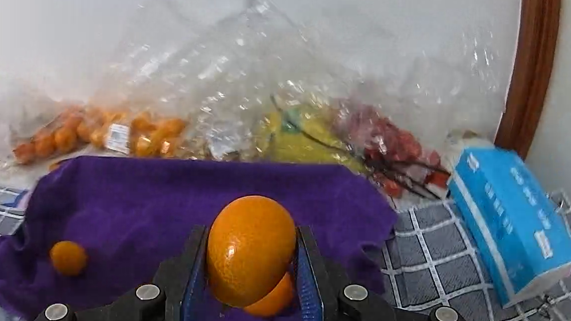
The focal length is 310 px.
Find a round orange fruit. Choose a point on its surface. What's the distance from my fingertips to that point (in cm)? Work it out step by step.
Where the fingertips would meet: pixel (254, 241), depth ≈ 12.9 cm
Round orange fruit: pixel (252, 236), depth ≈ 10.2 cm
Forward = object depth − fingertip depth = 10.2 − 12.9 = -2.7 cm
Right of the fingertips ≈ -0.1 cm
Down from the fingertips ≈ -0.9 cm
Total distance = √(forward² + right² + down²) = √((-2.7)² + (-0.1)² + (-0.9)²) = 2.8 cm
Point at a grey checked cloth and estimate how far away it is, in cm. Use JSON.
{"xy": [438, 256], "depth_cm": 23.2}
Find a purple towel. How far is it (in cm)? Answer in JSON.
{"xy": [133, 212], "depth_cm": 31.4}
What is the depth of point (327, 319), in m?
0.070
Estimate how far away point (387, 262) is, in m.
0.244
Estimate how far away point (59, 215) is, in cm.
29.9
